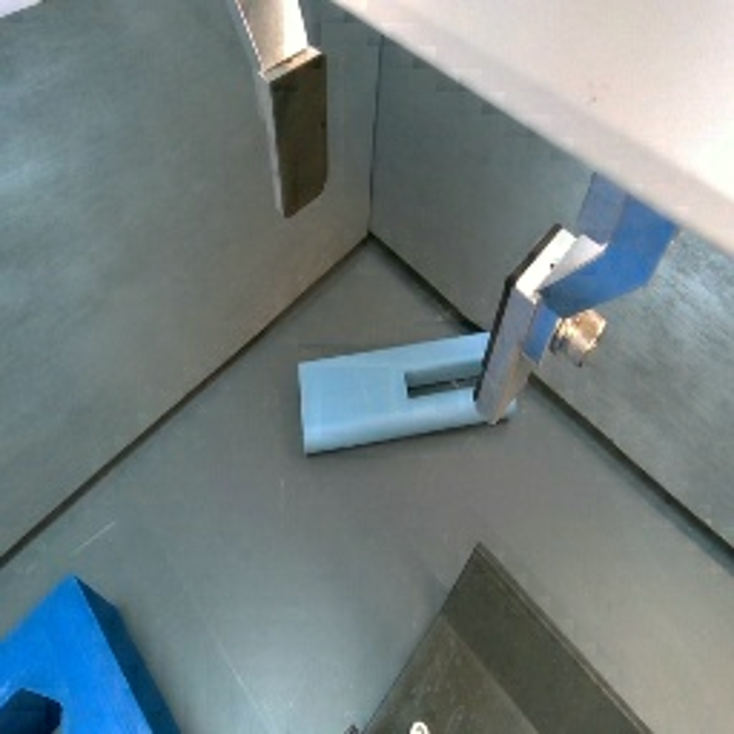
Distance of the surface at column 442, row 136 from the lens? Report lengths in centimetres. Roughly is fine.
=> 38 centimetres from the camera.
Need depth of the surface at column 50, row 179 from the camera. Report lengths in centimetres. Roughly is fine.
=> It's roughly 28 centimetres from the lens.
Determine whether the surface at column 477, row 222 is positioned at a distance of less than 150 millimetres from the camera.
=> no
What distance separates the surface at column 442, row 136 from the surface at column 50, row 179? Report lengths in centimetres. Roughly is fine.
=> My estimate is 29 centimetres.
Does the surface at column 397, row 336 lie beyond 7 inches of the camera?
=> yes
